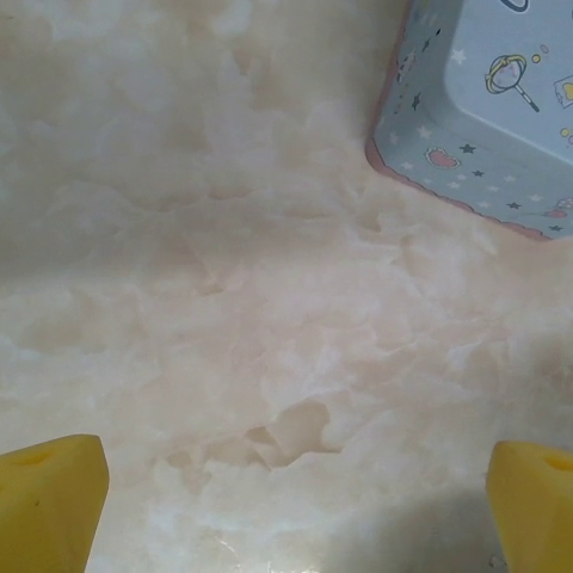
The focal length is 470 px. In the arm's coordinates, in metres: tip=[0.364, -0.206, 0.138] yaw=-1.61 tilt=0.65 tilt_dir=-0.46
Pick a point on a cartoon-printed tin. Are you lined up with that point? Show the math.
Cartoon-printed tin: at (529, 106)
Spot straight below the gripper: (215, 400)
Error right in the image ≈ 0.105 m
Error up in the image ≈ 0.115 m
Image right, in the arm's axes = (cos(yaw), sin(yaw)) = (cos(-1.61), sin(-1.61)) = (-0.039, -0.999)
Image up, in the arm's axes = (-sin(yaw), cos(yaw)) = (0.999, -0.039)
Move = error right · image right + error up · image up = 0.105 · (-0.039, -0.999) + 0.115 · (0.999, -0.039) = (0.111, -0.109) m
Goal = tip + move = (0.364, -0.206) + (0.111, -0.109) = (0.475, -0.315) m
Length of the move = √(0.111² + (-0.109)²) = 0.156 m
Lined up (within 0.02 m)? 0.156 ≥ 0.02, so no
